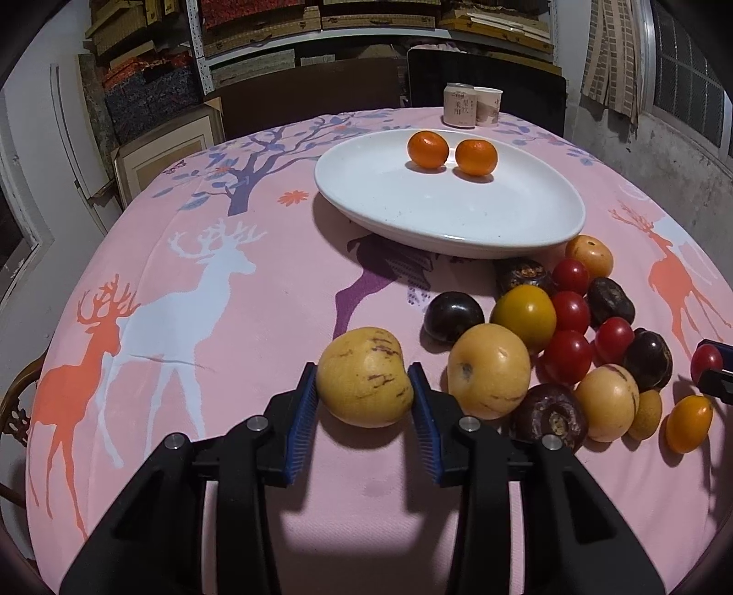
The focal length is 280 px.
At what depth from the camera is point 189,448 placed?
62mm

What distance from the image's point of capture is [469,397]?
0.10 meters

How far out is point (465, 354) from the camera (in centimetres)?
11.2

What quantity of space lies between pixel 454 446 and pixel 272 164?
390 mm

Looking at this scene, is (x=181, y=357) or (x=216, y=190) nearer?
(x=181, y=357)

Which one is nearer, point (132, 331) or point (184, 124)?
point (132, 331)

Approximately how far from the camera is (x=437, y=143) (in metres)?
0.26

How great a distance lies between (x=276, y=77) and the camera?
2.991 feet

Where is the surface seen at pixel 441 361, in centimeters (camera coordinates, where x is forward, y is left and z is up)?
(14.3, -4.2, -3.2)

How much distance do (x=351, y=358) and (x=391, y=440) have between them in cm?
5.3

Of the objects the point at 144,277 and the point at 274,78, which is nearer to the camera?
the point at 144,277

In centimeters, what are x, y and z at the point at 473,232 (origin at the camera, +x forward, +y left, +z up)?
(20.1, -8.6, 5.4)

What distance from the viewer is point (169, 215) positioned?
0.28 meters

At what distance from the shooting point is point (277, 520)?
9.2cm

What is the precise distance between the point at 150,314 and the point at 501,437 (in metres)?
0.23

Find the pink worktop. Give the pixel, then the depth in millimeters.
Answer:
[183, 256], 219 millimeters

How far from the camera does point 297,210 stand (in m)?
0.25

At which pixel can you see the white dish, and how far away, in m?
[458,211], 0.223 m

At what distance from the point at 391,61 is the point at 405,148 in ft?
3.63
